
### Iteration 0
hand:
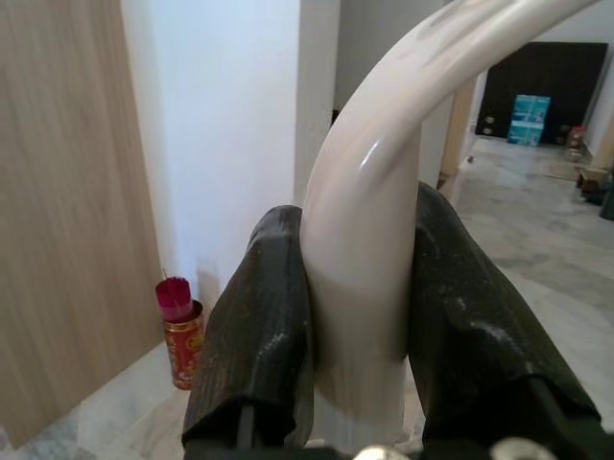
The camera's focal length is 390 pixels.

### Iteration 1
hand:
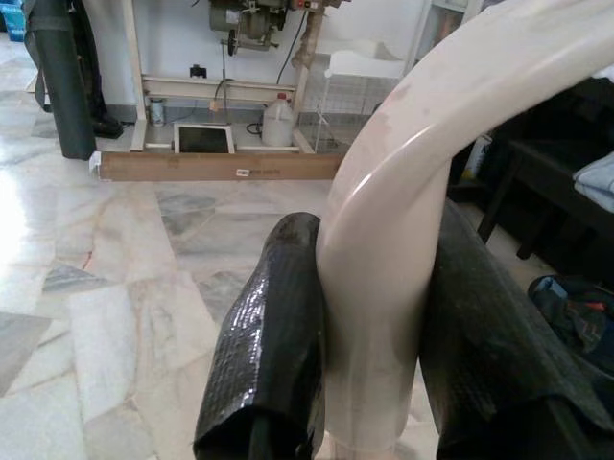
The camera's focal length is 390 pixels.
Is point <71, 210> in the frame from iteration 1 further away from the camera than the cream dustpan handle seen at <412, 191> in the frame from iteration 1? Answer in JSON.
{"result": true}
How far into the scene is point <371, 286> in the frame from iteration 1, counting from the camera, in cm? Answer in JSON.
{"result_cm": 6.3}
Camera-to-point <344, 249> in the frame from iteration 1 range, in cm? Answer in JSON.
{"result_cm": 6.1}
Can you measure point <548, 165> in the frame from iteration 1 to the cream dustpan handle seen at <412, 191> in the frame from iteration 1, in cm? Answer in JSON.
{"result_cm": 111.5}
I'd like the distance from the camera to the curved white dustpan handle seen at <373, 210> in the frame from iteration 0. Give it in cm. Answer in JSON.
{"result_cm": 5.9}
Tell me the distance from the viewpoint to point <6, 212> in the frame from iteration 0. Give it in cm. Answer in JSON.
{"result_cm": 73.6}
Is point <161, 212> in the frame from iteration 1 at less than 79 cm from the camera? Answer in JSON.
{"result": false}
